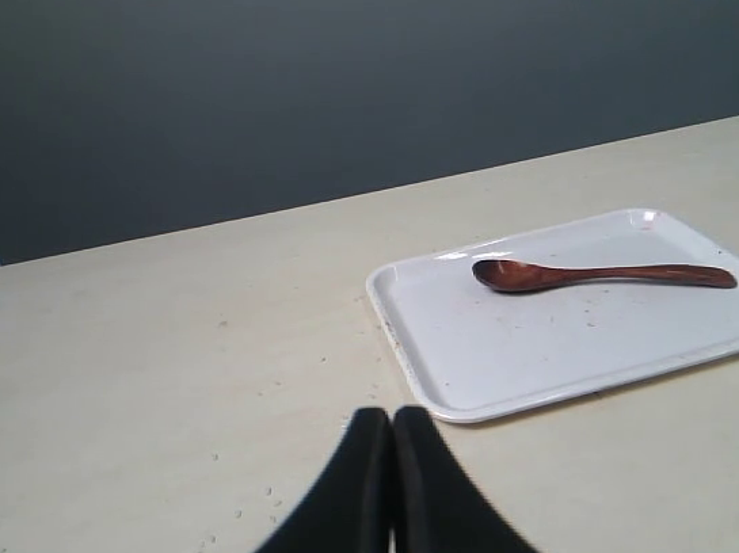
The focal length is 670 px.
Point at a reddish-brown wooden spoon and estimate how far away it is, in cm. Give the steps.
Position in the image: (602, 273)
Opposite edges: (475, 276), (732, 276)
Size in the image = 732 - 475 = 257 px
Physical size ~ 18.4 cm
Distance = focal length * physical size / size in the image = 670 * 18.4 / 257 = 48.0 cm
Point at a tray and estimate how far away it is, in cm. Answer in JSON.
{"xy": [562, 353], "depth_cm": 44.0}
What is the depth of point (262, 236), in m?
0.659
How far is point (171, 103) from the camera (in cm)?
84.1
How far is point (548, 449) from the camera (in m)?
0.369
